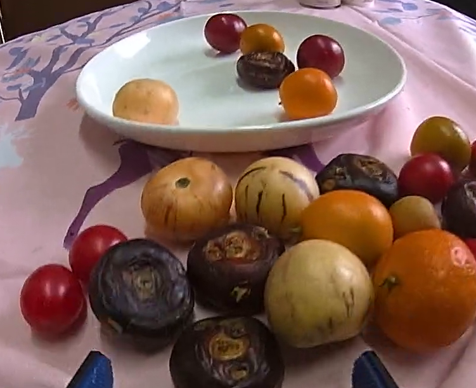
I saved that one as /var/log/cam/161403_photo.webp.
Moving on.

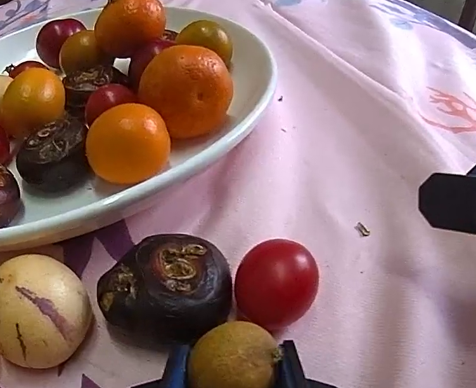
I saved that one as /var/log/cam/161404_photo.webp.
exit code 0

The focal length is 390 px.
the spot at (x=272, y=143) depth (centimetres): 20.9
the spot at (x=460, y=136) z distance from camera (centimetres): 22.6
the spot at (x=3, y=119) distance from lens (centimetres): 18.0
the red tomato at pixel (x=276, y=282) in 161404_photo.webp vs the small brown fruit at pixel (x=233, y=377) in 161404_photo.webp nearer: small brown fruit
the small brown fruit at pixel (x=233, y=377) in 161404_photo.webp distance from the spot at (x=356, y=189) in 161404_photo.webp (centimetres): 12.0
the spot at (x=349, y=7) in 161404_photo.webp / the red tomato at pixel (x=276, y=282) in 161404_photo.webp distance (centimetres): 38.4
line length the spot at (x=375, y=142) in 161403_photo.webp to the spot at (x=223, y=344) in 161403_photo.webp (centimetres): 17.9
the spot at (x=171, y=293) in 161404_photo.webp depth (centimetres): 11.8
